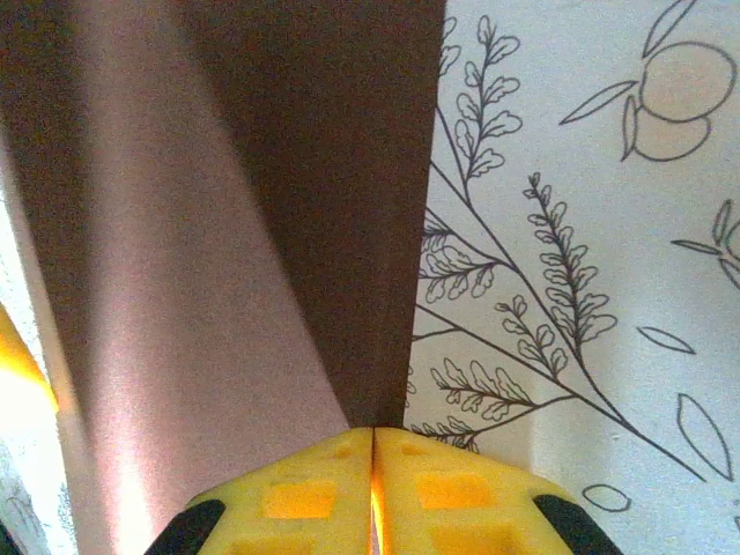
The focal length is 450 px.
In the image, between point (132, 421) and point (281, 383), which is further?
point (132, 421)

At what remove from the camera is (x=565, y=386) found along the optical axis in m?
0.068

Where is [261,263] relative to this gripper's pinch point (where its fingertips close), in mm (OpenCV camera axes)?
(-26, -39, 9)

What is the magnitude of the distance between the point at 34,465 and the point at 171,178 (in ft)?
0.825

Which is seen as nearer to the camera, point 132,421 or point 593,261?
point 593,261

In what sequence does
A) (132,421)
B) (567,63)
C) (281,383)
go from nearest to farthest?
(567,63)
(281,383)
(132,421)

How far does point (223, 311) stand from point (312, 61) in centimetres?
6.4

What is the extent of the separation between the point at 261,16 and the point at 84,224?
111mm

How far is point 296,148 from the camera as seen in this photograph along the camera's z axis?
0.292 ft

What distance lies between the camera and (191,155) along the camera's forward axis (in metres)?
0.111

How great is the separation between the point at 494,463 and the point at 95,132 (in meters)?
0.148

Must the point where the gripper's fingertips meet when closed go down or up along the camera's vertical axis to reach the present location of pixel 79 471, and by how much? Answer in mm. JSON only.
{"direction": "down", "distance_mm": 58}

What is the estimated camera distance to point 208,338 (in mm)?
122

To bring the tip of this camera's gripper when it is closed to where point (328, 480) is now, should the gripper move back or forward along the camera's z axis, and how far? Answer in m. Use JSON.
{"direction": "back", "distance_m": 0.024}

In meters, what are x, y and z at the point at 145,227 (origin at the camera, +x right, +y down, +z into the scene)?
(-0.067, -0.015, 0.132)

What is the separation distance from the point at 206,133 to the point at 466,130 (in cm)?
6.5

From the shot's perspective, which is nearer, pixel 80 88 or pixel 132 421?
pixel 80 88

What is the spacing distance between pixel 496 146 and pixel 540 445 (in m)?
0.048

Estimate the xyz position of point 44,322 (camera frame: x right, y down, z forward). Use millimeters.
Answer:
(-147, 20, 200)

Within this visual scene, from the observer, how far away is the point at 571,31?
5.9 centimetres

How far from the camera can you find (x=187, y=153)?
0.112 metres

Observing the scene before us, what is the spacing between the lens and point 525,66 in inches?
2.48

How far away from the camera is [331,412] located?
0.321ft

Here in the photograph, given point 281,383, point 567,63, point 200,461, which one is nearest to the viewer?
point 567,63

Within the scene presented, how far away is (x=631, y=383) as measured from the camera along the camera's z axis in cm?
6.2

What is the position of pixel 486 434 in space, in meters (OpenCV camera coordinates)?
(0.019, 0.027, 0.077)

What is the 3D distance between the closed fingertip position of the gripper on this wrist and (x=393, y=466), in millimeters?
21
